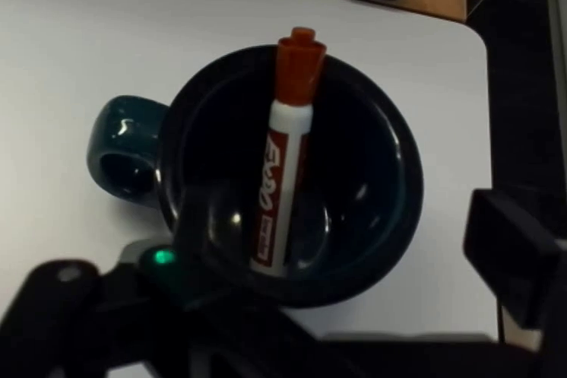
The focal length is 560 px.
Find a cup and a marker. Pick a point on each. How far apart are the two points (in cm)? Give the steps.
Cup: at (177, 154), depth ≈ 19.8 cm
Marker: at (302, 51), depth ≈ 20.6 cm
Offset across the image ≈ 5.9 cm
Depth offset = 20.6 - 19.8 = 0.8 cm
Straight-line distance = √(offset across the image² + depth offset²) = √(5.9² + 0.8²) = 6.0 cm
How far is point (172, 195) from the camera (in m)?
0.19
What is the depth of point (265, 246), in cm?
24.6
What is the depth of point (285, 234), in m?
0.24
